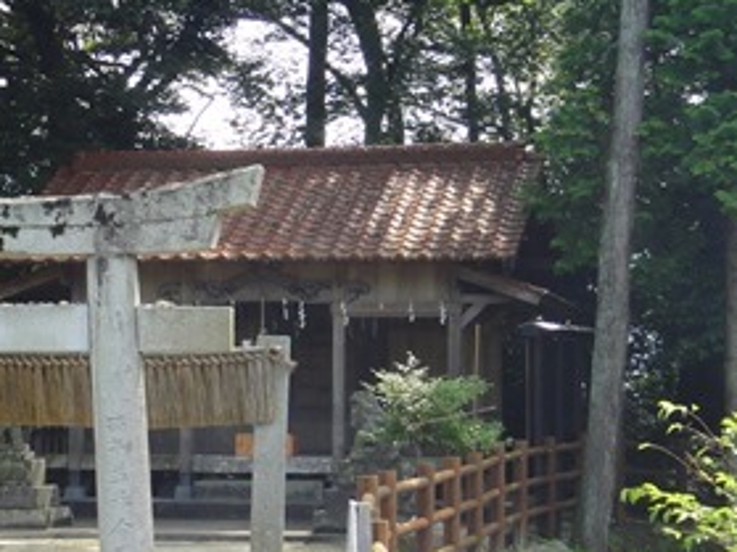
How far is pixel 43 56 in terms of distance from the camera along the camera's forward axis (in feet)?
96.4

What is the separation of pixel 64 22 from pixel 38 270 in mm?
6366

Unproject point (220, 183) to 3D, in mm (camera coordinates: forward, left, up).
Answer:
(11027, 911, 569)

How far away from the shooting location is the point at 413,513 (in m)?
17.2

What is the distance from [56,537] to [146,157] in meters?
7.32

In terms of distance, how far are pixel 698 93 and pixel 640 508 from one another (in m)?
6.16

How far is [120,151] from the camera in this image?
27.3 meters

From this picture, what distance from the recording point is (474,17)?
34.0 m

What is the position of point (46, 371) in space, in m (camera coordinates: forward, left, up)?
(15.13, 2.74, -0.81)

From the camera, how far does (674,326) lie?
2525 cm

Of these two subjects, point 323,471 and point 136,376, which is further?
point 323,471

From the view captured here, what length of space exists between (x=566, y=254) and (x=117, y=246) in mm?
14075

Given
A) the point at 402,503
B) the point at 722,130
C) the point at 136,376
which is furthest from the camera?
the point at 722,130

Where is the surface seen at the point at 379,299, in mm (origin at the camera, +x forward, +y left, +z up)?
(23744, -133, -314)

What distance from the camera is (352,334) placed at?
2588cm

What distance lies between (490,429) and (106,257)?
9272mm

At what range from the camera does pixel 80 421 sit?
15319 mm

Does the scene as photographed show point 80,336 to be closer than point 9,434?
Yes

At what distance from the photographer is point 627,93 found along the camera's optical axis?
76.2 ft

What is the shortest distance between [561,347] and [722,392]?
2537 mm

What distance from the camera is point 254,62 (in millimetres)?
34067

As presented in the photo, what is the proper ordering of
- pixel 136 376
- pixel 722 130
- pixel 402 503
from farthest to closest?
pixel 722 130
pixel 402 503
pixel 136 376

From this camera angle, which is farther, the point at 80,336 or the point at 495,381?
the point at 495,381
